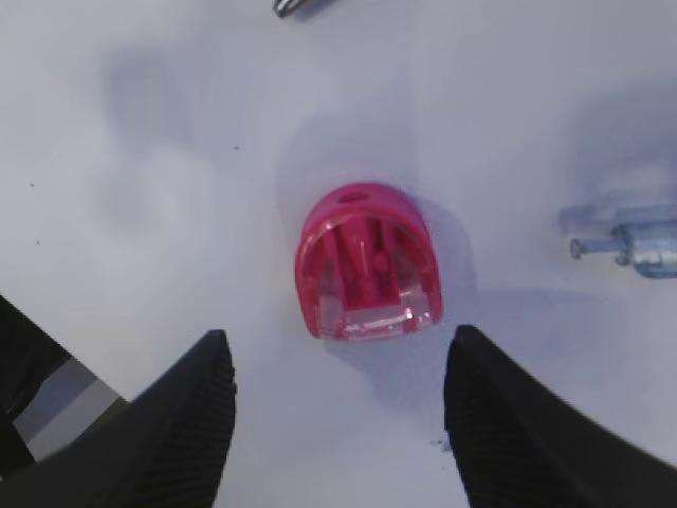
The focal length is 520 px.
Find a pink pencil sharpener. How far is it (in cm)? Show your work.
Pixel: (367, 274)
Endpoints: (354, 184), (376, 338)
Apparent size = √((376 - 354)² + (338 - 184)²) = 156 px
Actual size ≈ 4.1 cm
Depth = focal length × actual size / apparent size = 520 × 4.1 / 156 = 13.7 cm
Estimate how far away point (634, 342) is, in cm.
15.2
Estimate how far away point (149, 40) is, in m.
0.13
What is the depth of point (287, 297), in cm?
15.3
